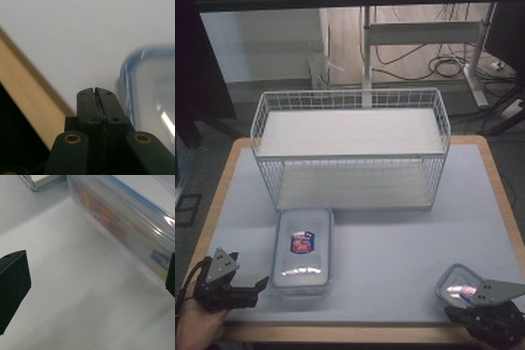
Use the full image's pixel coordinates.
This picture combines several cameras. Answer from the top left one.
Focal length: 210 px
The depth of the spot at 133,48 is 7.4 inches.
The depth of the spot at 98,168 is 3.2 inches.
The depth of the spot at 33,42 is 7.9 inches.
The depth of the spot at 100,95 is 4.5 inches.
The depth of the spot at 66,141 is 2.9 inches.
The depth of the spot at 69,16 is 8.2 inches.
